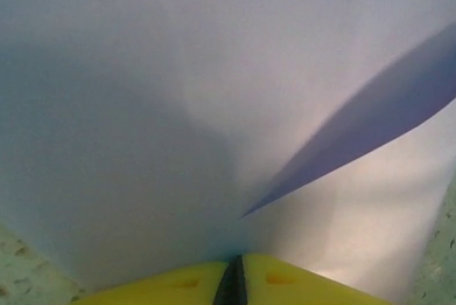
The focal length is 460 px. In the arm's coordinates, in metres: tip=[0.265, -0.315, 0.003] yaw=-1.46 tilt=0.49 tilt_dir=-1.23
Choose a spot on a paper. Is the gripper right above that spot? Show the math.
Paper: pixel (145, 39)
Where the gripper would land: (227, 275)
Offset right in the picture ≈ -0.015 m
Offset up in the picture ≈ 0.051 m
Picture right, in the arm's axes = (cos(yaw), sin(yaw)) = (cos(-1.46), sin(-1.46)) = (0.111, -0.994)
Picture up, in the arm's axes = (-sin(yaw), cos(yaw)) = (0.994, 0.111)
Move = offset right * picture right + offset up * picture up = -0.015 * (0.111, -0.994) + 0.051 * (0.994, 0.111) = (0.049, 0.021) m
Target = tip + move = (0.265, -0.315) + (0.049, 0.021) = (0.314, -0.294) m
Length of the move = sqrt(0.049^2 + 0.021^2) = 0.053 m
Lined up (within 0.02 m)? 0.053 >= 0.02, so no
